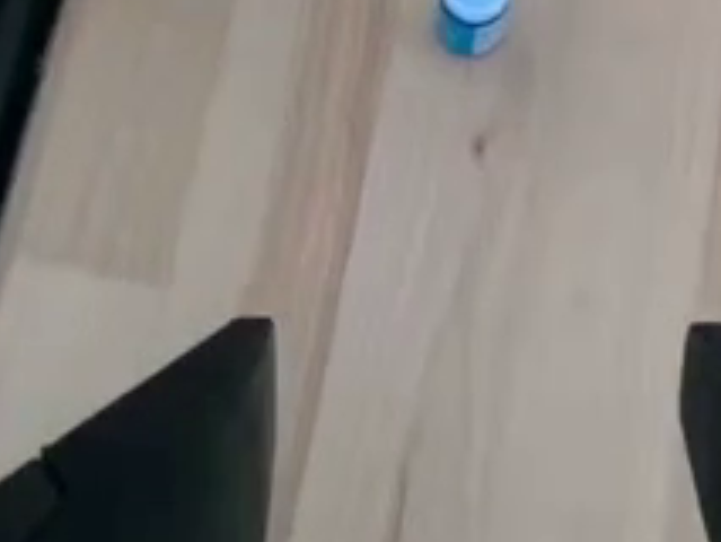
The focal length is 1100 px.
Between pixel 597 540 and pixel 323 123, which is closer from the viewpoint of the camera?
pixel 597 540

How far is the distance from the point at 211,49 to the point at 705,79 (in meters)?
0.14

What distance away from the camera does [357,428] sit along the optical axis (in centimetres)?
29.3

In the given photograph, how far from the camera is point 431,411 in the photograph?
292 mm

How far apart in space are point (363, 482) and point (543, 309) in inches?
2.57

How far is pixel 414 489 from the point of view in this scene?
0.29m

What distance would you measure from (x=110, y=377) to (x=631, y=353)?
13.9 cm

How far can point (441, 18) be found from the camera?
11.80 inches

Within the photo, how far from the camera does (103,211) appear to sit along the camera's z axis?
0.31m

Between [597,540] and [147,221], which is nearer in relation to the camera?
[597,540]

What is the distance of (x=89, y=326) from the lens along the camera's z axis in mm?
301

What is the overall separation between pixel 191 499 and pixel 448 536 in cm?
21.9

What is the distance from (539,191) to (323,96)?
0.07m

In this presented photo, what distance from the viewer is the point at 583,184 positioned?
30.1 cm

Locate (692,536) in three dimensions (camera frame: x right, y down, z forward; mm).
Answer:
(85, 67, 284)

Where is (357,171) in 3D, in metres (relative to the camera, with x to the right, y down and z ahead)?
(-0.001, -0.028, 0.305)

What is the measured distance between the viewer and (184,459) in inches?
3.00

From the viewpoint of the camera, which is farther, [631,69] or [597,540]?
[631,69]

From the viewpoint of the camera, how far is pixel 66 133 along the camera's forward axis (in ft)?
1.02

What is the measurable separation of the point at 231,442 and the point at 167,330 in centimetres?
21.7

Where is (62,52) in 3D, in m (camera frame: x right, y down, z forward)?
(-0.086, -0.063, 0.315)
